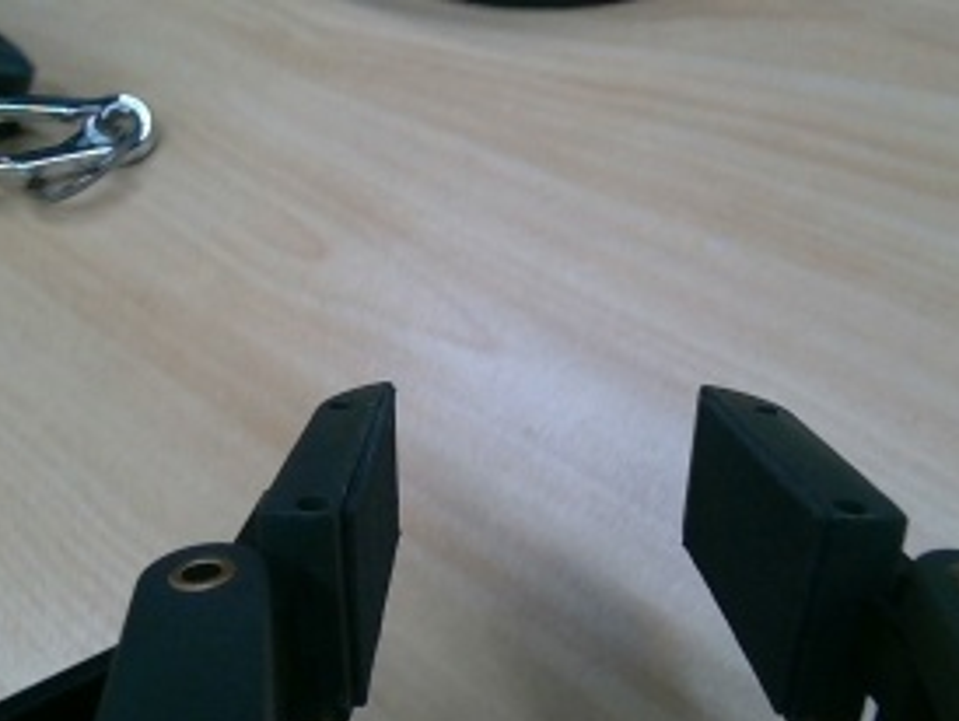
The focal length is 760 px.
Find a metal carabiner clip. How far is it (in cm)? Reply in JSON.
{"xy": [113, 138], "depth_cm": 19.8}
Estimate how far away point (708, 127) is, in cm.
18.2
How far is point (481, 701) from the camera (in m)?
0.120
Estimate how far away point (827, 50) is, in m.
0.193
